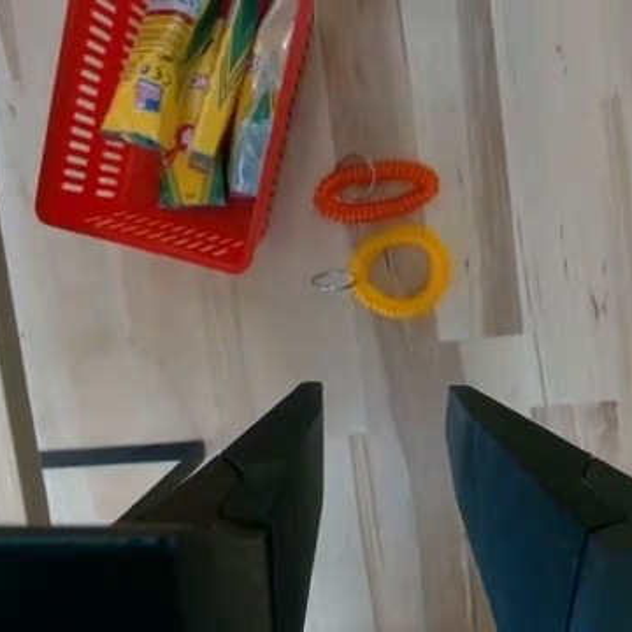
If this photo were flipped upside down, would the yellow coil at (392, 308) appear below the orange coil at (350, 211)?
no
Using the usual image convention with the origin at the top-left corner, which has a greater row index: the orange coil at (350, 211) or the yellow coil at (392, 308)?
the yellow coil
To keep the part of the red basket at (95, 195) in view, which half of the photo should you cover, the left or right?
right
